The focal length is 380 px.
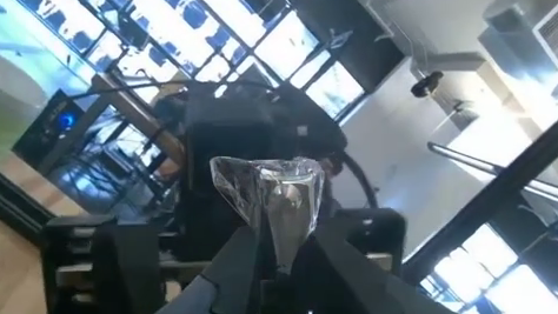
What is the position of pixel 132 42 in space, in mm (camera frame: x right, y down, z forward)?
(-1494, -1159, 3836)

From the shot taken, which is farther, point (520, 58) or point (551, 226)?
point (551, 226)

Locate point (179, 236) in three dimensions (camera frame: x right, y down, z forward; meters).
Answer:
(-0.052, 0.041, 0.192)

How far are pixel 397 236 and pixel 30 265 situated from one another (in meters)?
0.550

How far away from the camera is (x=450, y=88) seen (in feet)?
13.842

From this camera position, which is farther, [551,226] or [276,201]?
[551,226]

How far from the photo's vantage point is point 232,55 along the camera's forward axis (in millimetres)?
4045

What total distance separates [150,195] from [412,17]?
303.6cm

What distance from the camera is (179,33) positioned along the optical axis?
393.0 centimetres

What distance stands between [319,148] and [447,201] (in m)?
4.574

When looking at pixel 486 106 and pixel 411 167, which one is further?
pixel 411 167

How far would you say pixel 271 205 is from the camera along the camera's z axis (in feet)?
0.331

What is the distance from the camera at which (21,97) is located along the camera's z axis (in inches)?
17.53

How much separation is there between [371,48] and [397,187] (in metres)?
1.594

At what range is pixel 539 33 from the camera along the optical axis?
2.407 m

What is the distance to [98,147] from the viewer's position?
257.6 cm

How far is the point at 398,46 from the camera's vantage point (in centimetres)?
440.5

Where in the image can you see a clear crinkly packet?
(272, 193)
